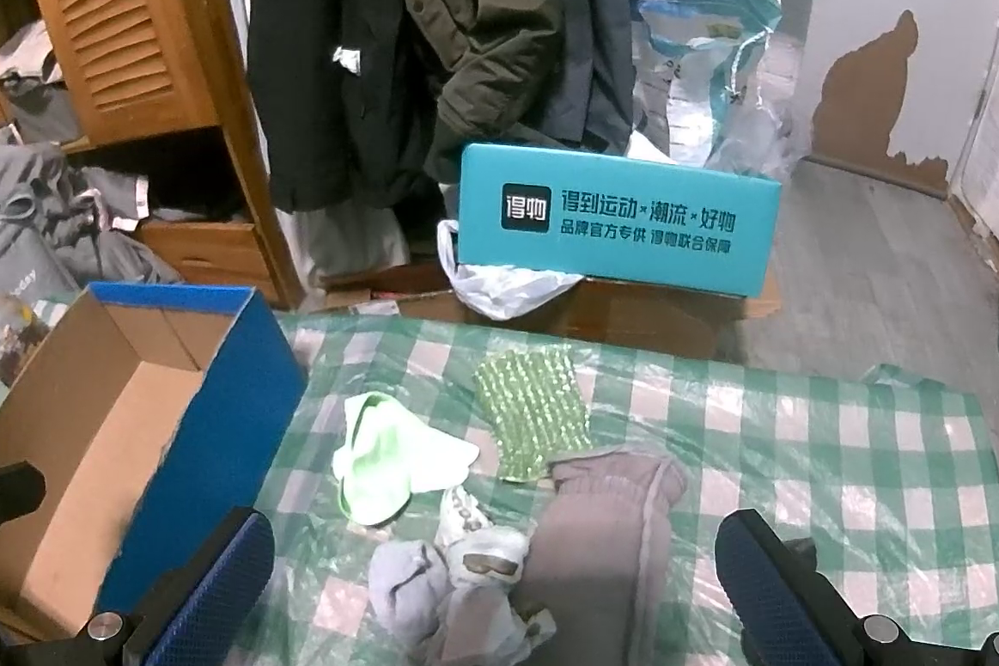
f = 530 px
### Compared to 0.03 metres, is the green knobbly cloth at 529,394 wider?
Yes.

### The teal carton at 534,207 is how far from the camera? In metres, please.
0.540 metres.

